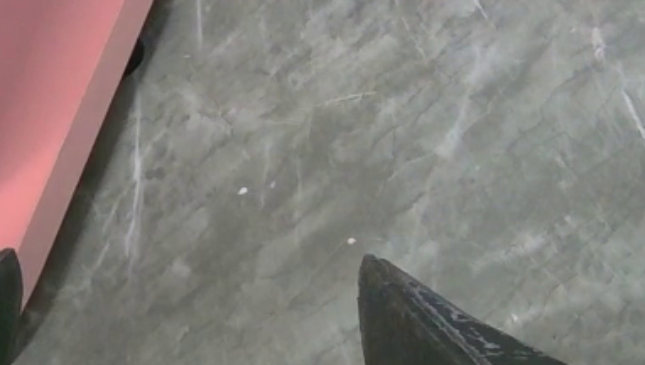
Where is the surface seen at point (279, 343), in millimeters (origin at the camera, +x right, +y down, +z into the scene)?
(-14, 50, 226)

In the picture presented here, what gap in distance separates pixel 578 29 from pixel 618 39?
1.2cm

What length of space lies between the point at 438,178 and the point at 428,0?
0.067 meters

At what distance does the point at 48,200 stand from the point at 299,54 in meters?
0.105

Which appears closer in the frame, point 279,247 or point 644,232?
point 644,232

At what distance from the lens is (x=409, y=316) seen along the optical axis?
114 millimetres

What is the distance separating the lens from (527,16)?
9.51 inches

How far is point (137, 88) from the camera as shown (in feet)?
0.950

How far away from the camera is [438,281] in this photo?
217mm

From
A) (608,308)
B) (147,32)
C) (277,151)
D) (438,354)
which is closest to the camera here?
(438,354)

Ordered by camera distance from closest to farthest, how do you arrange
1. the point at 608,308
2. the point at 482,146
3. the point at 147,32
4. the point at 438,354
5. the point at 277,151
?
the point at 438,354 → the point at 608,308 → the point at 482,146 → the point at 277,151 → the point at 147,32

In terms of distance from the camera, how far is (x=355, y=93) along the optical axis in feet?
0.829

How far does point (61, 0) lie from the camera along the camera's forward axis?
28.5 centimetres

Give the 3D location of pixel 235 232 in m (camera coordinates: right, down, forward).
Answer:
(-0.030, 0.017, 0.247)

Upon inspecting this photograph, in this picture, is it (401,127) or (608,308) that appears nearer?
(608,308)

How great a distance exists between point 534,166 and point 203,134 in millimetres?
116

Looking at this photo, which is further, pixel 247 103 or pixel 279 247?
pixel 247 103

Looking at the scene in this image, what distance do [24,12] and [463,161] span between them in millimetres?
188

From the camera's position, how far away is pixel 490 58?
24.0 cm

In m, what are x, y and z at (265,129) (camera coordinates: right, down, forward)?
(-0.021, -0.019, 0.260)

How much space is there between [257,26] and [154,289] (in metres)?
0.108

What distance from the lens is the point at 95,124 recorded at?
10.44 inches

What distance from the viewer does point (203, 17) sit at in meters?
0.292
